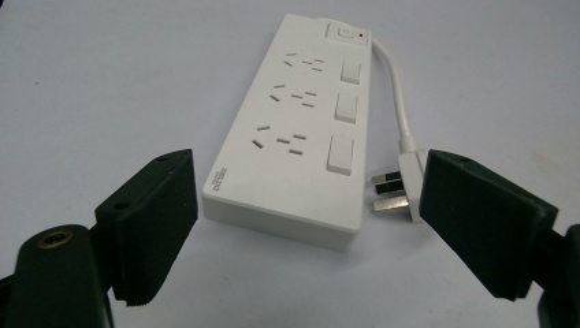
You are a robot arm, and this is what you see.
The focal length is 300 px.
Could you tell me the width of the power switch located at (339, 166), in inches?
roughly 0.6 in
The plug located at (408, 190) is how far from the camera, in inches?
The depth is 6.4 in.
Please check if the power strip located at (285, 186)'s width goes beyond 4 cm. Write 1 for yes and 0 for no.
1
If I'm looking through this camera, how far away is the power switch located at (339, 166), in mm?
171 mm.
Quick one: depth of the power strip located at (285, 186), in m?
It's roughly 0.162 m from the lens.
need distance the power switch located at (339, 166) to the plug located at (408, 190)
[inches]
About 1.6 in, straight-line.
